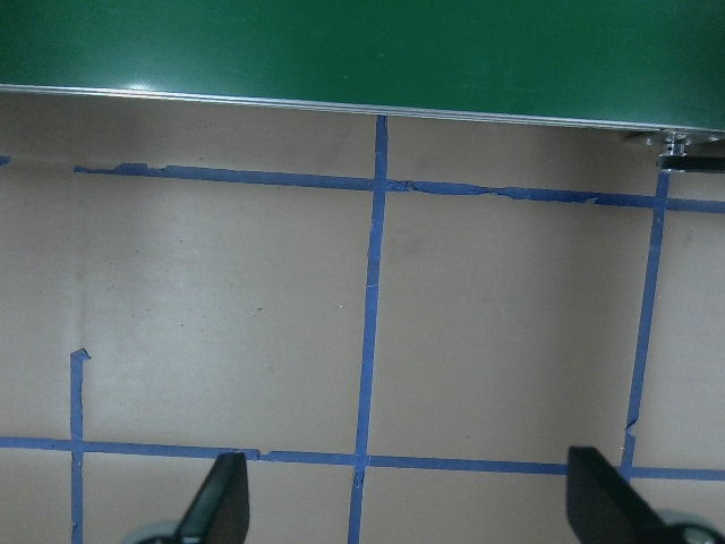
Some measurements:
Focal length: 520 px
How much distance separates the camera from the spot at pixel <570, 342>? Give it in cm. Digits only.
45.9
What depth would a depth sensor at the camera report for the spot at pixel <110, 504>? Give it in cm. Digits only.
46.6
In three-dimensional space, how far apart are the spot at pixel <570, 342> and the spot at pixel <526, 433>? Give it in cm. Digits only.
9.0
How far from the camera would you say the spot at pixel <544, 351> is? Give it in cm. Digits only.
45.9
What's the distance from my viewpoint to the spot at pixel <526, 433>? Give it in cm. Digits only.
46.8
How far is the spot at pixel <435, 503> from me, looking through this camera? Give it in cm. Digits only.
47.3
